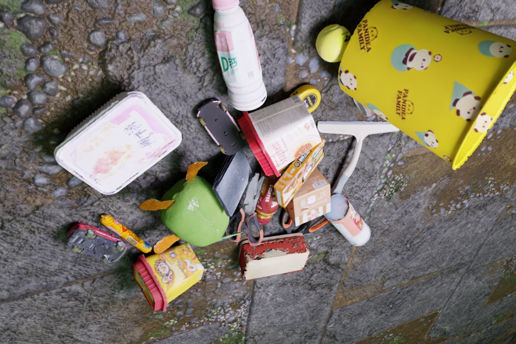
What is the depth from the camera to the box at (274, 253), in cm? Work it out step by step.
Edge pixels: (238, 261), (309, 251)
Actual size parallel to the image plane ≈ 17.8 cm
Size in pixels = sqrt((309 - 238)^2 + (261 - 251)^2) = 72 px
Focal length ≈ 480 px
Distance = focal length * actual size / size in pixels = 480 * 17.8 / 72 = 118.7 cm
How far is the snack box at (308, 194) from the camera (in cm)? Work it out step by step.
Edge pixels: (328, 181), (294, 225)
Actual size parallel to the image plane ≈ 12.8 cm
Size in pixels = sqrt((328 - 294)^2 + (225 - 181)^2) = 56 px
Distance = focal length * actual size / size in pixels = 480 * 12.8 / 56 = 109.7 cm
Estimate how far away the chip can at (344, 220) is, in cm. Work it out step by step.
Edge pixels: (330, 197), (368, 240)
Actual size parallel to the image plane ≈ 14.7 cm
Size in pixels = sqrt((368 - 330)^2 + (240 - 197)^2) = 57 px
Distance = focal length * actual size / size in pixels = 480 * 14.7 / 57 = 123.8 cm
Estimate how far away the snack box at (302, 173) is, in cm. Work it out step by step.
Edge pixels: (323, 139), (276, 200)
Actual size parallel to the image plane ≈ 16.4 cm
Size in pixels = sqrt((323 - 276)^2 + (200 - 139)^2) = 77 px
Distance = focal length * actual size / size in pixels = 480 * 16.4 / 77 = 102.2 cm
